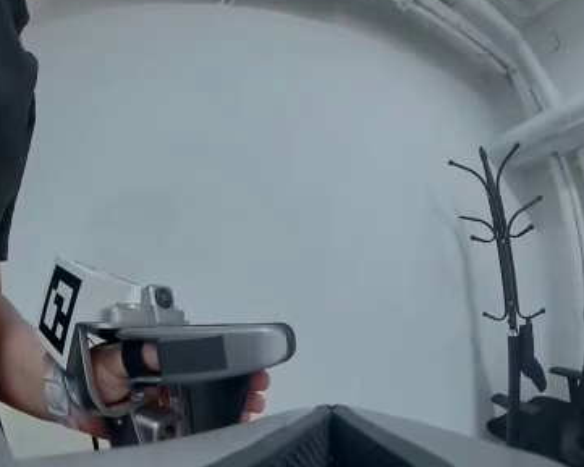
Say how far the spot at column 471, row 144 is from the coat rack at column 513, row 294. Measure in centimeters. It's about 98.2 cm.
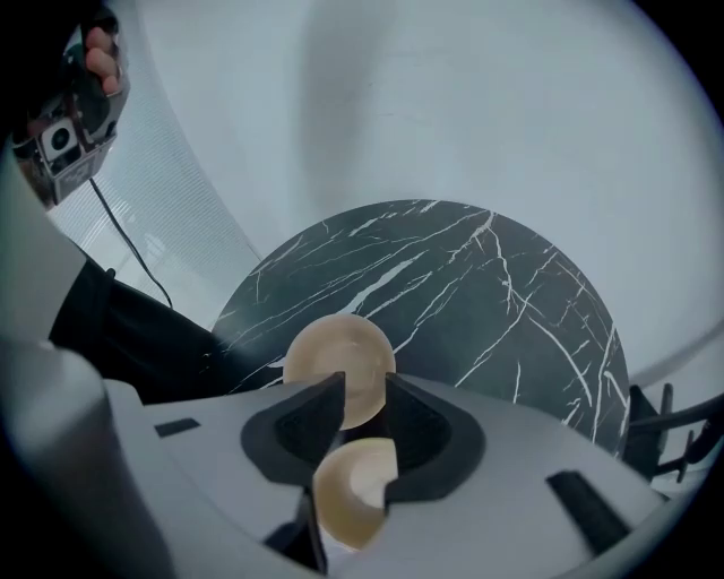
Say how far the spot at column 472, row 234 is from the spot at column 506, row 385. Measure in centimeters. It's about 28.0 cm.
